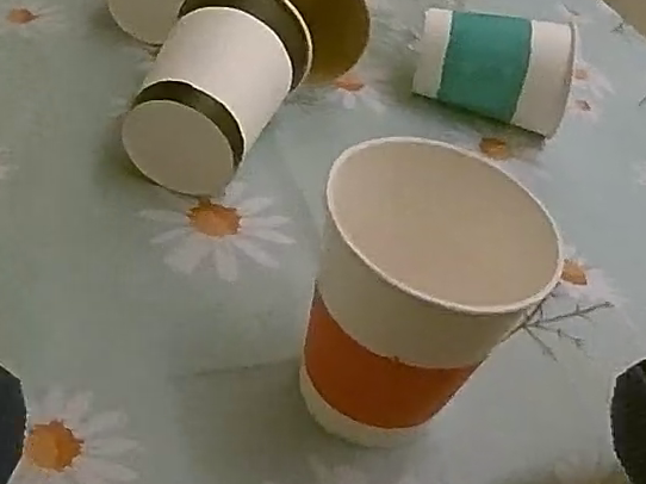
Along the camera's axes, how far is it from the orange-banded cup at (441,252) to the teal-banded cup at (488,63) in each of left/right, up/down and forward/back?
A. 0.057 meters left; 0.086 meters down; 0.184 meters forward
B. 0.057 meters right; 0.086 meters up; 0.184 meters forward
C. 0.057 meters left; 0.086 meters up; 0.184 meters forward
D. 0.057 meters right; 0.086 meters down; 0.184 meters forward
B.

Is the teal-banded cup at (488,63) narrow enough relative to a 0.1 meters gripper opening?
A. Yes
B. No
A.

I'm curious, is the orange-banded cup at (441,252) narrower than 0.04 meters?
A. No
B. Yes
A.

